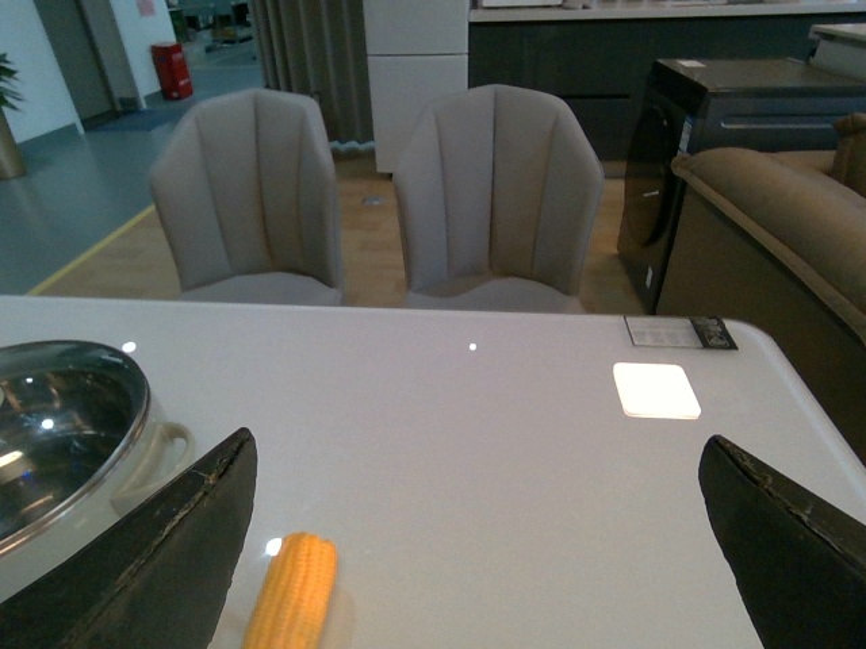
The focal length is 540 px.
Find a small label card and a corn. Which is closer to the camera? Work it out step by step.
Small label card: at (679, 333), depth ≈ 75.2 cm
Corn: at (290, 595), depth ≈ 37.3 cm
Compare the depths: 37.3 < 75.2
Closer: corn
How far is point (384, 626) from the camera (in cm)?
40.7
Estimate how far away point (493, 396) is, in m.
0.649
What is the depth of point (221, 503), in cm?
8.5
